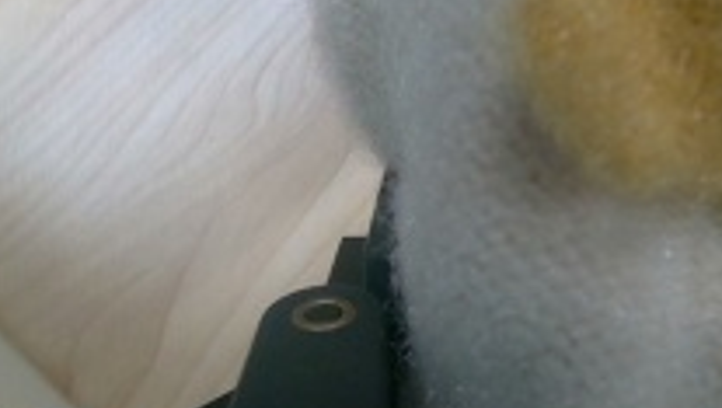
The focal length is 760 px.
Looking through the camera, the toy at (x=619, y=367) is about 6 centimeters away.
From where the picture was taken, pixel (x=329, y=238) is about 25 centimeters away.
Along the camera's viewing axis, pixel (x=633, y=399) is 6 centimeters out.
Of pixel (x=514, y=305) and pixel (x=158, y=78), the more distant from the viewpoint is pixel (x=158, y=78).
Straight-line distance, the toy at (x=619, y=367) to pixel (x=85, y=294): 22 centimeters.
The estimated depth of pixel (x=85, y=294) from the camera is 25 centimeters.
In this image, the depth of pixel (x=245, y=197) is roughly 25 centimeters.
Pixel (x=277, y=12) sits 26 centimeters from the camera.
